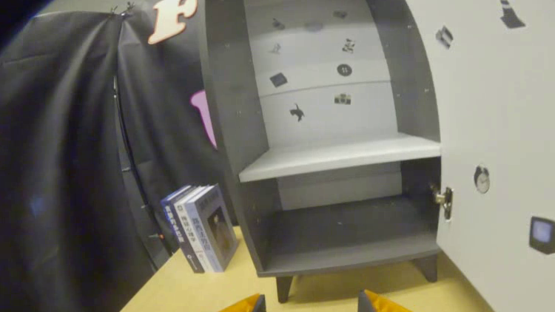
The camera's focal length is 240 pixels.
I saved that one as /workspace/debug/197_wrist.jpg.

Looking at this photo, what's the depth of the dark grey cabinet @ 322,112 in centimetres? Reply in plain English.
I'd say 19.5 centimetres.
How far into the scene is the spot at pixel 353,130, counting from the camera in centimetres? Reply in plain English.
Maybe 19.3 centimetres.
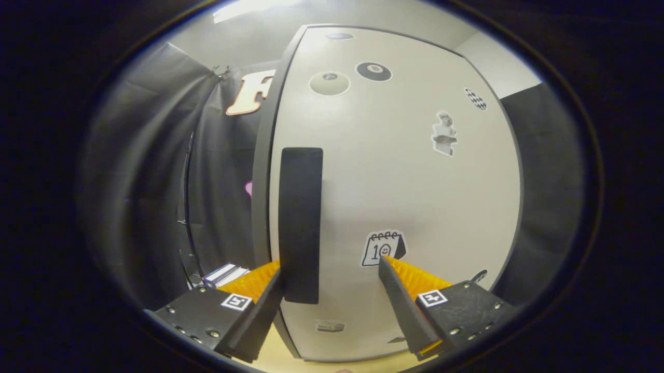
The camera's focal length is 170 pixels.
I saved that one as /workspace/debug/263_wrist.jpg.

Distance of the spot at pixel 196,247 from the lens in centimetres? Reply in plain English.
About 54.4 centimetres.
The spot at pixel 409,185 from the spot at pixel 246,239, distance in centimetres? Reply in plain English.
Around 61.5 centimetres.
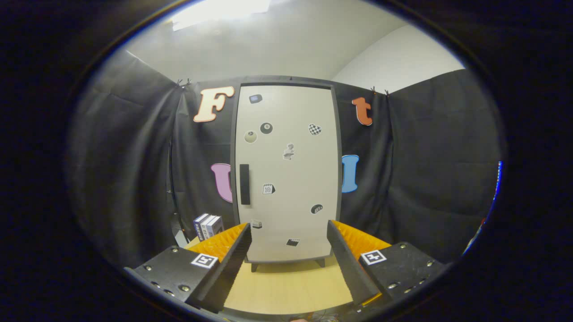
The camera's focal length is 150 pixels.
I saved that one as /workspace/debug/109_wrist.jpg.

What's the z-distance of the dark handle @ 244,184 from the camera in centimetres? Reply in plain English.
It's 38.0 centimetres away.
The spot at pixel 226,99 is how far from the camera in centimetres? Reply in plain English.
Approximately 77.3 centimetres.
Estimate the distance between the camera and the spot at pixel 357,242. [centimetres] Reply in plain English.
9.4 centimetres, roughly.
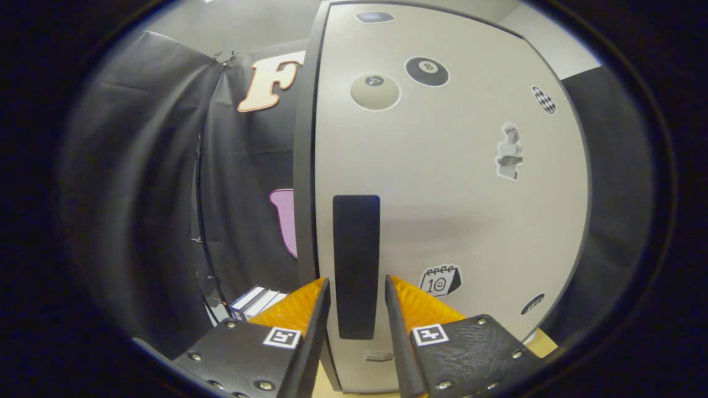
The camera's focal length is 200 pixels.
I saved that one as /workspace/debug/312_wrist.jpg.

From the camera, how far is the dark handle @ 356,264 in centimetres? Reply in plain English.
Maybe 14.7 centimetres.
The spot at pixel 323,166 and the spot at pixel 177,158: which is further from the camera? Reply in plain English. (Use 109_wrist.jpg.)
The spot at pixel 177,158, by depth.
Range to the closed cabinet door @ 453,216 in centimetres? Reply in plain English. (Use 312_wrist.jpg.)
The closed cabinet door @ 453,216 sits about 14.7 centimetres away.
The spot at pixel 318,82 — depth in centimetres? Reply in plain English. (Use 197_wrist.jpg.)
19.0 centimetres or so.
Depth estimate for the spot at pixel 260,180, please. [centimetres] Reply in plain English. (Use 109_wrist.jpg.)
It's about 39.3 centimetres away.
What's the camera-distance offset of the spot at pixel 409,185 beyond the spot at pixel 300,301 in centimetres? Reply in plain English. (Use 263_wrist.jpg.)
It's 4.4 centimetres farther away.
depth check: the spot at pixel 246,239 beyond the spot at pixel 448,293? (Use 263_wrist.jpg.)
yes
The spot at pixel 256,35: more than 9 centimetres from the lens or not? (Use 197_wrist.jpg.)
yes
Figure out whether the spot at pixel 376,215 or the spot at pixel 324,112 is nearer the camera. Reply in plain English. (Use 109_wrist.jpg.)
The closer one is the spot at pixel 324,112.
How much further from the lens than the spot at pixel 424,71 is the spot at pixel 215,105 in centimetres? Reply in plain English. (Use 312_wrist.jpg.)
Around 48.8 centimetres deeper.
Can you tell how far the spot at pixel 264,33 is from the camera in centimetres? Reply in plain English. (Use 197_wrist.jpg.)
Roughly 19.2 centimetres.
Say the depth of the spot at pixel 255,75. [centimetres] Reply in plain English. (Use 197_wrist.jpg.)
About 19.8 centimetres from the camera.
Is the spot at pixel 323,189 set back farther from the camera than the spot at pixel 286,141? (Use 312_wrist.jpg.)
no
